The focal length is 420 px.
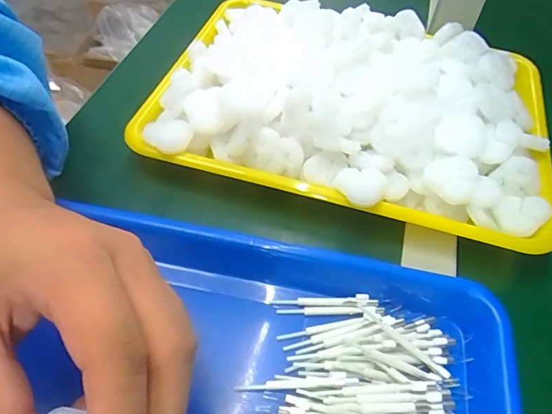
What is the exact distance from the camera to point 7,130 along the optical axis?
0.805 ft

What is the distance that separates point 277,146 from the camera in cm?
32.3

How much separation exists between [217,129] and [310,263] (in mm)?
136

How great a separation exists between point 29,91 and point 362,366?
25.2cm

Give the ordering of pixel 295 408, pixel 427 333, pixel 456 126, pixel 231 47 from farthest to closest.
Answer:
1. pixel 231 47
2. pixel 456 126
3. pixel 427 333
4. pixel 295 408

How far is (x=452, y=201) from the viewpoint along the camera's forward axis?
0.30 m

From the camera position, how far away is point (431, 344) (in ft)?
0.83

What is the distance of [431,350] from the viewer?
25.1 centimetres

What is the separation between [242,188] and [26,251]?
0.20 meters

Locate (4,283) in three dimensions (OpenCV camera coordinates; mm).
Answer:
(-95, 27, 152)

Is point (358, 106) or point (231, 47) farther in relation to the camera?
point (231, 47)

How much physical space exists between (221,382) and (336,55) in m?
0.26

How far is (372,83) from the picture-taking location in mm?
334

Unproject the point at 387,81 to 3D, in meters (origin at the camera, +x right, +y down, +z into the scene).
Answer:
(0.089, -0.100, 0.334)

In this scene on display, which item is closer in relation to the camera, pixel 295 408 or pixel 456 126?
pixel 295 408

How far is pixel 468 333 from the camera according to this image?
0.864 ft

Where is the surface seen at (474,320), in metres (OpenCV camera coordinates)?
(0.126, 0.072, 0.261)

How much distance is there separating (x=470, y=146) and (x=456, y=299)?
0.369 ft

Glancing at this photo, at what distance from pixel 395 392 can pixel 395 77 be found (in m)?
0.23

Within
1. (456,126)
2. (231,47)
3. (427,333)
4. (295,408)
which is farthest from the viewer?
(231,47)

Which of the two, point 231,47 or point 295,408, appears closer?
point 295,408

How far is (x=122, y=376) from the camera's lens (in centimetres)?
13.4

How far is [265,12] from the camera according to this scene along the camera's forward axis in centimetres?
39.4
